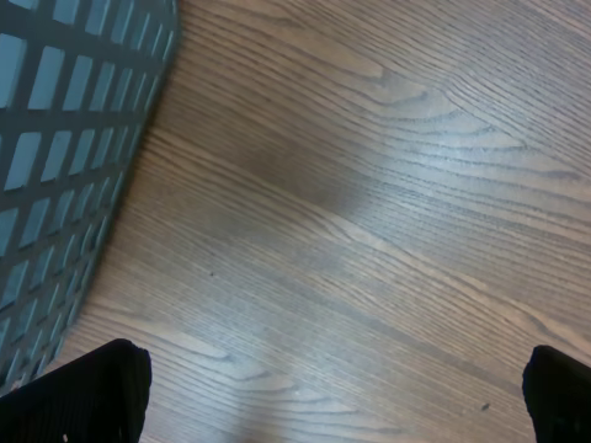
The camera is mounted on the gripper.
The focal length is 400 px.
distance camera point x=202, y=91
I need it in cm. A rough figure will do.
~33 cm
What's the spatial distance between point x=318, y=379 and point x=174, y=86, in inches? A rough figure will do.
~11 in
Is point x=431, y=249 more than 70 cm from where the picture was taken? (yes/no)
no
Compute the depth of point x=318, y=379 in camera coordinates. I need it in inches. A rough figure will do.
~15 in
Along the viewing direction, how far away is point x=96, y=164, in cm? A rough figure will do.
~25 cm
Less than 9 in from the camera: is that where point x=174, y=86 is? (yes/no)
no
